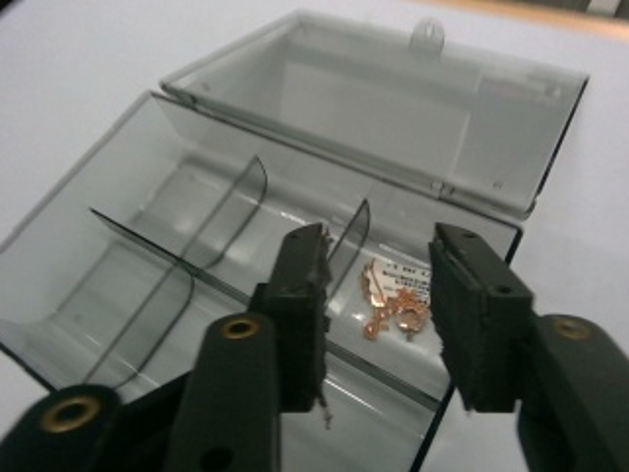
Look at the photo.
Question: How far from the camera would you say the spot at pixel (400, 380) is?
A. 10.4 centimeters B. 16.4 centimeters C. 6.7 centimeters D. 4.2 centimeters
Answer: B

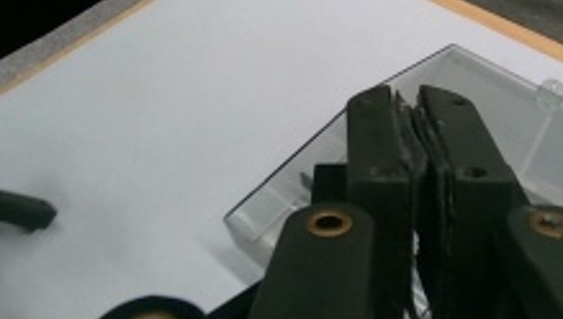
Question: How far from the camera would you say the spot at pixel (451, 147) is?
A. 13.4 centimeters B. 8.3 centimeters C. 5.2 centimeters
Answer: B

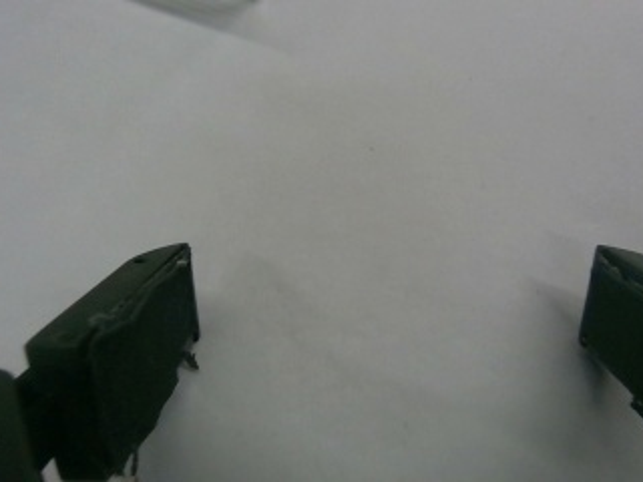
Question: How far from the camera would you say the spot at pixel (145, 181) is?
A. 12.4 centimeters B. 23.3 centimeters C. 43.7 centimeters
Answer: A

